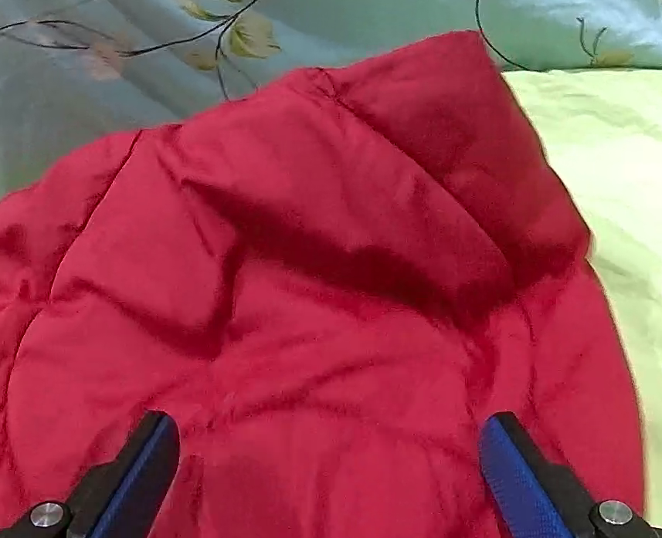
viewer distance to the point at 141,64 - 0.28 m
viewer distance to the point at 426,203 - 0.14 m
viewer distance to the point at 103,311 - 0.14 m
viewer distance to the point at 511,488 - 0.09 m
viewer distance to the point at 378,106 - 0.14 m
